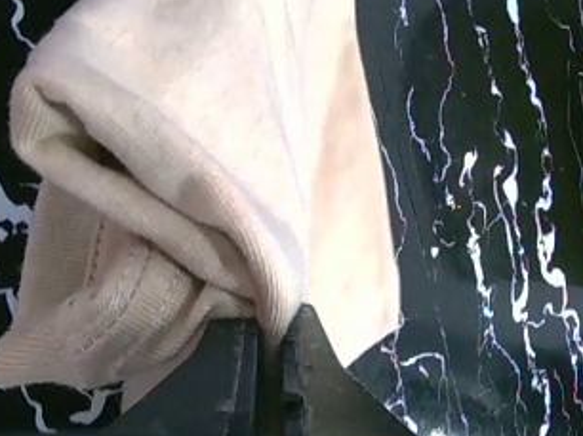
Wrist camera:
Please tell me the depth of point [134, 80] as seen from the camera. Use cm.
~12.8cm

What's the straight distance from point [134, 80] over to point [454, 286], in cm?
~31.6cm

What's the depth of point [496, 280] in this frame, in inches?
~17.5in

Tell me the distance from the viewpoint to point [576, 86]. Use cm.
~49.0cm

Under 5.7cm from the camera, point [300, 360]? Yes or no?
No

